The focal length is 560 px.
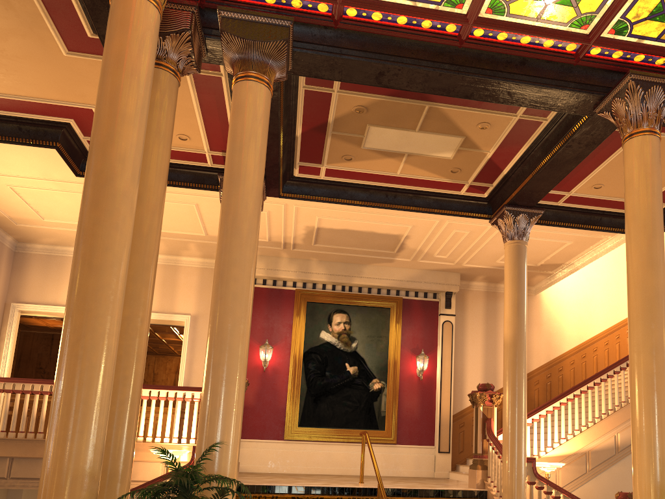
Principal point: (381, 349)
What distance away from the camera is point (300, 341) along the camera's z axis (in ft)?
42.3

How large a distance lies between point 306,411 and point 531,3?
30.4 ft

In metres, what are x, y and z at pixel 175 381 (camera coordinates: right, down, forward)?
(-6.31, 0.99, 17.69)

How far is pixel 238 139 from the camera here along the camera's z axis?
16.3ft

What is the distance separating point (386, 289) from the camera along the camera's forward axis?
13515mm

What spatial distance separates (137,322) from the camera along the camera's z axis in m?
4.59

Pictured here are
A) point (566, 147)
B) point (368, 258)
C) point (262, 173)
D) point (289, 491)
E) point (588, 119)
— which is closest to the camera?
point (262, 173)

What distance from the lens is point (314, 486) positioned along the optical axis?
875 centimetres

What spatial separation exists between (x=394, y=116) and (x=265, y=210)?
12.9ft

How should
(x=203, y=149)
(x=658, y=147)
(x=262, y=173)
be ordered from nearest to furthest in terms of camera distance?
1. (x=262, y=173)
2. (x=658, y=147)
3. (x=203, y=149)

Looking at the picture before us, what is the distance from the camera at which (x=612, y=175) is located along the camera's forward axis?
27.2ft

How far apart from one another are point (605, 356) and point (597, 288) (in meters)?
1.80

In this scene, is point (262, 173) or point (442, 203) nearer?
point (262, 173)

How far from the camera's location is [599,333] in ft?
47.5

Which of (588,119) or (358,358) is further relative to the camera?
(358,358)

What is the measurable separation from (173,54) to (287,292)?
26.8 ft

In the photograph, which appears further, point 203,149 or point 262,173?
point 203,149

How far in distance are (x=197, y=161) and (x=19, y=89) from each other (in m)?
2.29

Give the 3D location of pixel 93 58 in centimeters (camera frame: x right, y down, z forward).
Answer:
(-312, -315, 612)

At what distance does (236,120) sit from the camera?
16.4 ft

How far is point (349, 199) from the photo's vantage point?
8887mm

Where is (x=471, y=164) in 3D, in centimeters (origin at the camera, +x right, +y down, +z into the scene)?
(133, -268, 812)

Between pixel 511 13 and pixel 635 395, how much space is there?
379 cm
